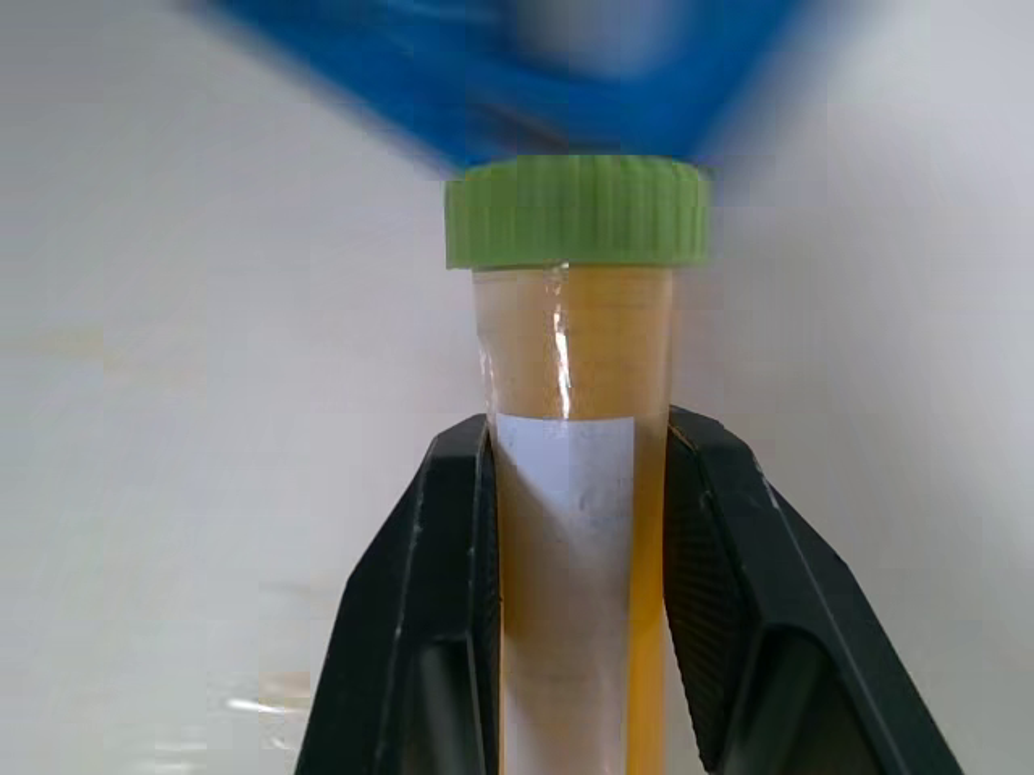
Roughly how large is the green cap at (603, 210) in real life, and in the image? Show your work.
True size ≈ 3.2 cm
Endpoints: (446, 213), (706, 209)
Size in the image = √((706 - 446)² + (213 - 209)²) = 260 px
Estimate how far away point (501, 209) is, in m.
0.073
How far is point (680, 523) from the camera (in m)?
0.077
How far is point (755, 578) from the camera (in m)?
0.061
